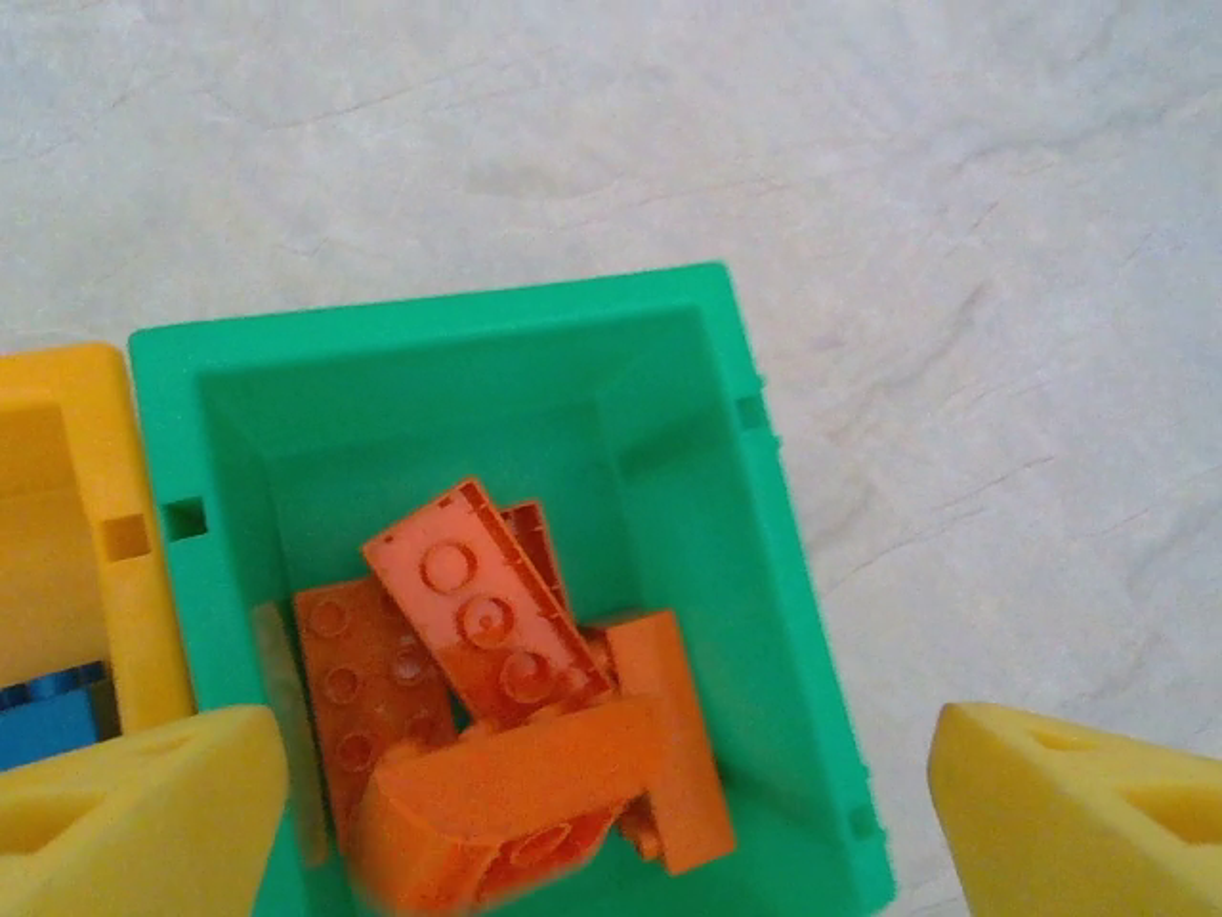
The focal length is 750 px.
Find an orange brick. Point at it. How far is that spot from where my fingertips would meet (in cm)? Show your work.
Where the fingertips would meet: at (606, 744), depth ≈ 9.3 cm
Orange brick: at (451, 564), depth ≈ 17.6 cm
Ahead = object depth - fingertip depth = 17.6 - 9.3 = 8.3 cm
Right of the fingertips ≈ -3.6 cm
Down from the fingertips ≈ -1.1 cm
Distance = √(ahead² + right² + down²) = √(8.3² + (-3.6)² + (-1.1)²) = 9.1 cm
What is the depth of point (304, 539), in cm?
20.1
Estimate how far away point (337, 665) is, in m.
0.177
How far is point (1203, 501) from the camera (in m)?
0.303
